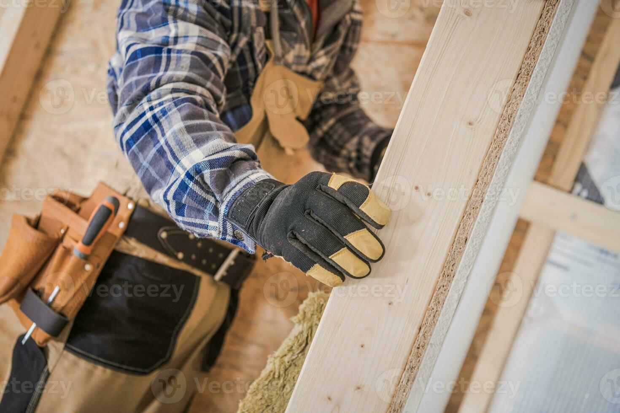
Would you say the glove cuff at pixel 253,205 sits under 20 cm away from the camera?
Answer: no
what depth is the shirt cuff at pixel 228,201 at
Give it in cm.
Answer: Roughly 51.1 cm from the viewpoint.
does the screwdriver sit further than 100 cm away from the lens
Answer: no
